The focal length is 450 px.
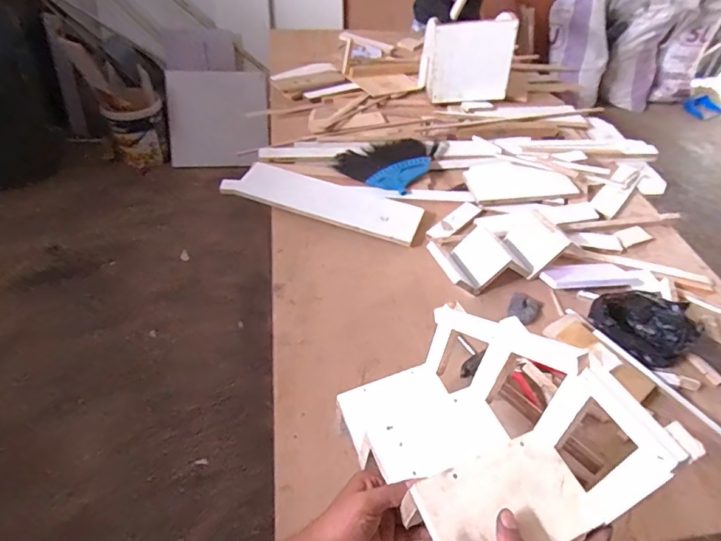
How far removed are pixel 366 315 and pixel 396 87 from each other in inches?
42.46

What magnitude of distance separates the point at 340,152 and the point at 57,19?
1679 millimetres

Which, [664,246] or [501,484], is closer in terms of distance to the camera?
[501,484]

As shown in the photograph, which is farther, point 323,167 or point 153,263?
point 153,263

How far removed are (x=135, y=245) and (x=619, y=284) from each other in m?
1.892

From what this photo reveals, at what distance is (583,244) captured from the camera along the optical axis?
4.085 ft

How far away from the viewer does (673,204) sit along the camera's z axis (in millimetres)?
2374

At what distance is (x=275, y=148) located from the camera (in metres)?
1.449

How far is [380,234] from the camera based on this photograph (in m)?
1.208

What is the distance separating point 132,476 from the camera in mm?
1421

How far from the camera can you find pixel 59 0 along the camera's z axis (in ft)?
6.785

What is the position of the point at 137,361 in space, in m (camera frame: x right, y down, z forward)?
(-0.797, 0.327, 1.622)

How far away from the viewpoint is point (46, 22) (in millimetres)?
2048

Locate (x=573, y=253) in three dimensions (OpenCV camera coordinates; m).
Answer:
(0.538, -0.042, 1.144)

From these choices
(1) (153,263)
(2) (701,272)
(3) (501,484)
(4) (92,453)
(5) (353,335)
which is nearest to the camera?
(3) (501,484)

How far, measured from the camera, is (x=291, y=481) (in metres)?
0.802

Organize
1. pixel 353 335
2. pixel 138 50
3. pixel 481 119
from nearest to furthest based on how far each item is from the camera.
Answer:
1. pixel 353 335
2. pixel 481 119
3. pixel 138 50

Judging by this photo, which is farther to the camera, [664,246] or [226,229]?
[226,229]

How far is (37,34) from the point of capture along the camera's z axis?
6.714 ft

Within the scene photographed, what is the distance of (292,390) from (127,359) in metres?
0.991

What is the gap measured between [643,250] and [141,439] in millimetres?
1633

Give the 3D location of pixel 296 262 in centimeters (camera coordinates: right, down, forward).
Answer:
(-16.0, -1.9, 113.3)

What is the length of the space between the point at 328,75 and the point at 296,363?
119.3 centimetres
